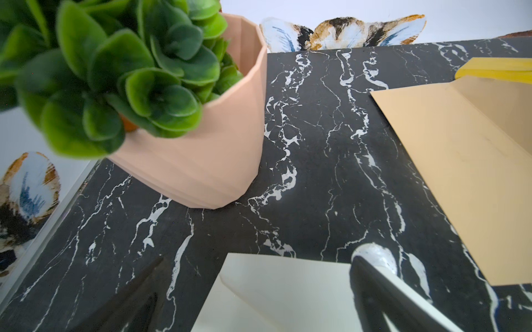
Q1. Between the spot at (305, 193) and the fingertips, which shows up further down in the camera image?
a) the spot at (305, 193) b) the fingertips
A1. b) the fingertips

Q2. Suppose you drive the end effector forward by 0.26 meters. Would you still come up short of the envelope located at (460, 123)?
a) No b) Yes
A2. a) No

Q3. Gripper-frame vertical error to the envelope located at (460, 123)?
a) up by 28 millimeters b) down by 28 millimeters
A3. a) up by 28 millimeters

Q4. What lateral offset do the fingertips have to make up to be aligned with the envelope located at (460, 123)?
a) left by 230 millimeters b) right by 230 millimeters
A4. b) right by 230 millimeters

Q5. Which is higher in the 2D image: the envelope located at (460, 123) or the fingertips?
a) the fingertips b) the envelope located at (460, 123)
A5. b) the envelope located at (460, 123)

